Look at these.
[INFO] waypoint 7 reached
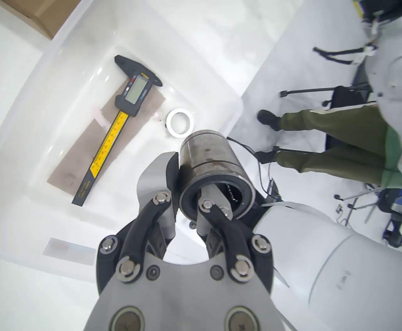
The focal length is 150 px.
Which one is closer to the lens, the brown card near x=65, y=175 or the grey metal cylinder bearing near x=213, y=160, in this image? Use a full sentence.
Of the brown card near x=65, y=175 and the grey metal cylinder bearing near x=213, y=160, nearest the camera position is the grey metal cylinder bearing.

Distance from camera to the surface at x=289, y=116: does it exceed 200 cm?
nope

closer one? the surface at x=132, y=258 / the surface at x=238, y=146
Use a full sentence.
In this photo, of the surface at x=132, y=258 and the surface at x=238, y=146, the one closer to the camera is the surface at x=132, y=258.

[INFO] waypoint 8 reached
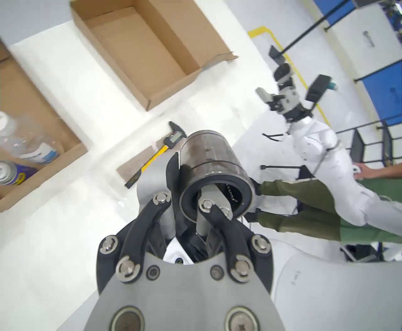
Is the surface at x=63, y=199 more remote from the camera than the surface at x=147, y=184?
yep

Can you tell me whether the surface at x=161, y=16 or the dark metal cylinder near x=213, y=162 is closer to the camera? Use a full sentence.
Of the surface at x=161, y=16 and the dark metal cylinder near x=213, y=162, the lower depth value goes to the dark metal cylinder near x=213, y=162.

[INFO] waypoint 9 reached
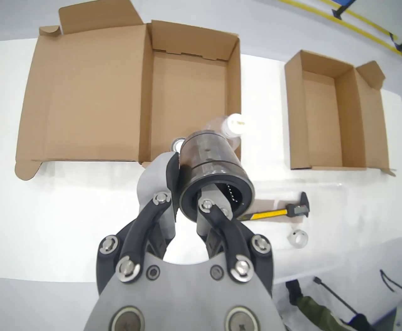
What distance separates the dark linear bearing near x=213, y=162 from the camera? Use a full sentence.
The dark linear bearing near x=213, y=162 has a depth from the camera of 11.0 cm.

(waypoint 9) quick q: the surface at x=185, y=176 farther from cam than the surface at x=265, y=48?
nope

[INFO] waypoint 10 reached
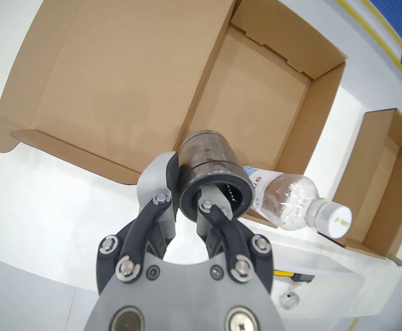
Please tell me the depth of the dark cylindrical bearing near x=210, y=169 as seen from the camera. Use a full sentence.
The depth of the dark cylindrical bearing near x=210, y=169 is 10.5 cm.

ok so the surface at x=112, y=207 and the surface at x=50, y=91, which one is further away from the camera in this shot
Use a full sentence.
Of the surface at x=112, y=207 and the surface at x=50, y=91, the one with the larger depth is the surface at x=112, y=207.

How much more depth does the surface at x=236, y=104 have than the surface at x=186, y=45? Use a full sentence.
The difference in camera distance, the surface at x=236, y=104 minus the surface at x=186, y=45, is 8.0 cm.

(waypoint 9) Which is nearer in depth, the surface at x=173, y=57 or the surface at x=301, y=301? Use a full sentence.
The surface at x=173, y=57 and the surface at x=301, y=301 differ in depth, and the closer of them is the surface at x=173, y=57.

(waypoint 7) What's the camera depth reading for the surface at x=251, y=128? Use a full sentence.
The surface at x=251, y=128 has a depth from the camera of 121.3 cm.

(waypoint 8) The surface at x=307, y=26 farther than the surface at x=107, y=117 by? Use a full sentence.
The depth of the surface at x=307, y=26 exceeds that of the surface at x=107, y=117 by 234.0 cm.

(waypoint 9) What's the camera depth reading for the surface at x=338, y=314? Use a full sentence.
The camera sees the surface at x=338, y=314 at a depth of 123.0 cm.

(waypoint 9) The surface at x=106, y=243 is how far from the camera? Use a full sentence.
The range from the camera to the surface at x=106, y=243 is 7.4 cm.

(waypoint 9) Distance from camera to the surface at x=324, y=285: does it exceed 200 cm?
nope

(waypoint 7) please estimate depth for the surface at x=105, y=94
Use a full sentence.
The surface at x=105, y=94 lies at roughly 21.7 cm from the camera.

